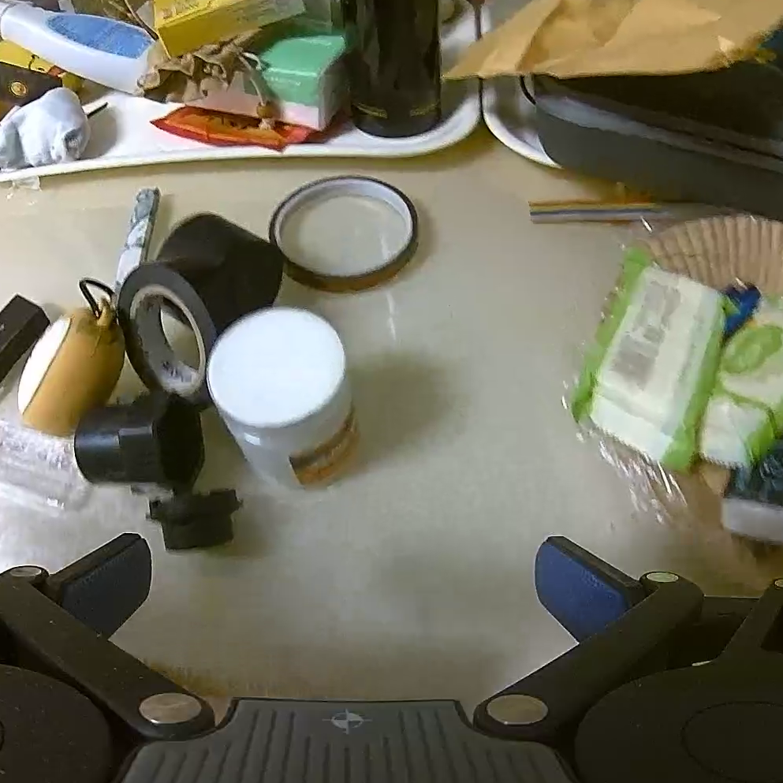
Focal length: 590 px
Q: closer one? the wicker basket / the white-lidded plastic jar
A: white-lidded plastic jar
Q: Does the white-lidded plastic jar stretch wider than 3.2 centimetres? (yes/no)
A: Yes
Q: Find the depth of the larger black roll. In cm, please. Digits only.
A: 25.6
